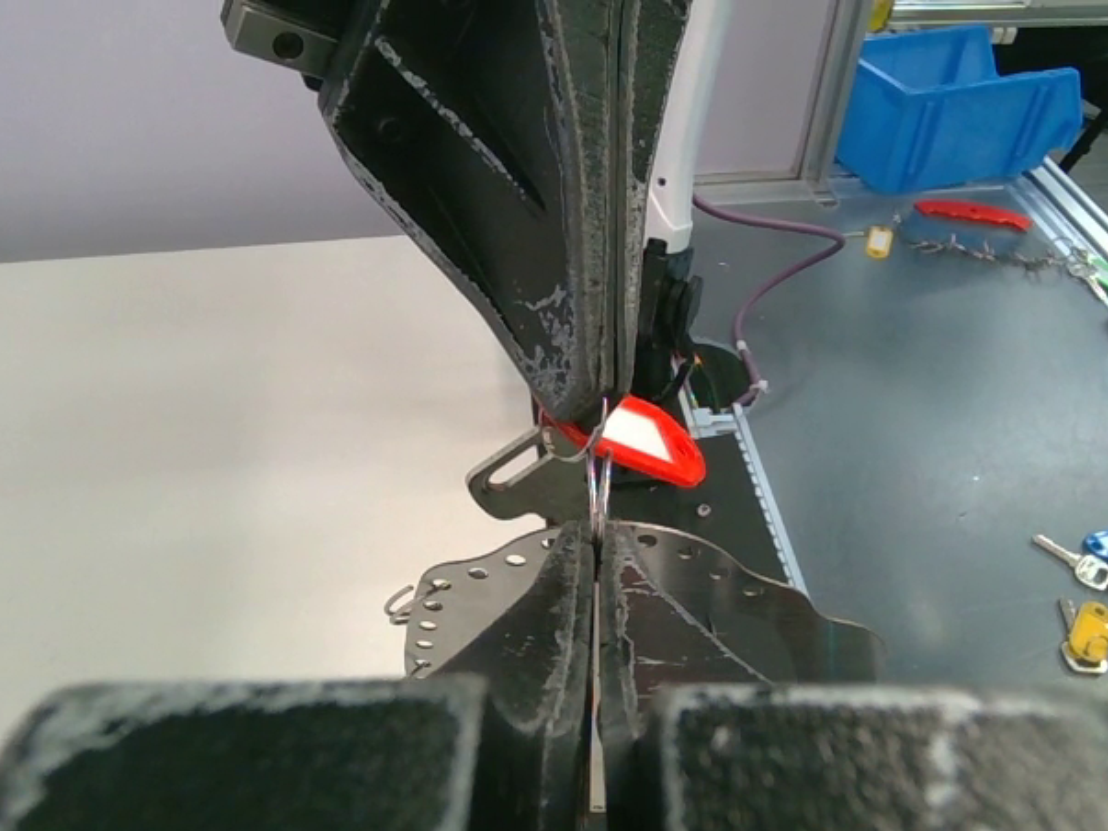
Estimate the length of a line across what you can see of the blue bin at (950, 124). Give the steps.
Real size ≈ 24.4 cm
Edge pixels: (845, 119), (1079, 92)
Size in the image = √((1079 − 845)² + (119 − 92)²) = 236 px
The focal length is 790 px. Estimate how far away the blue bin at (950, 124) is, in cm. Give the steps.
Depth = focal length × real size / size in the image = 790 × 24.4 / 236 = 81.7 cm
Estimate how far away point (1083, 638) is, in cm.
49.0
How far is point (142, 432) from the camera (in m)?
0.601
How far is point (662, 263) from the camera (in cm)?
49.9
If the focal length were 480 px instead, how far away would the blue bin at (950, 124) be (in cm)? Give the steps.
Depth = focal length × real size / size in the image = 480 × 24.4 / 236 = 49.6 cm
